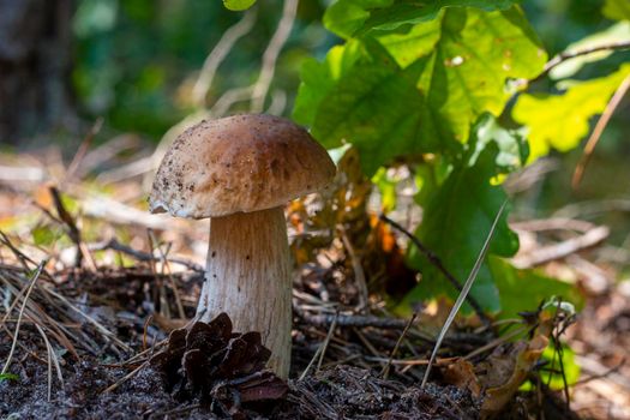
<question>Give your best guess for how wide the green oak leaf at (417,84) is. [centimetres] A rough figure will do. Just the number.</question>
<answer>6</answer>
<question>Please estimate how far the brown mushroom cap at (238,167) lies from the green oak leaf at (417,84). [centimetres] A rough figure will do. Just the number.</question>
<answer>14</answer>
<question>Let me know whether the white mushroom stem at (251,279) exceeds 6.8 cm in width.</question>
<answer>Nope</answer>
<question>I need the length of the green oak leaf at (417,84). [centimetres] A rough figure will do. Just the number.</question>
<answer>12</answer>
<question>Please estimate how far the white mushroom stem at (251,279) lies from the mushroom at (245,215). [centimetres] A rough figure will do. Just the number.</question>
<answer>3</answer>
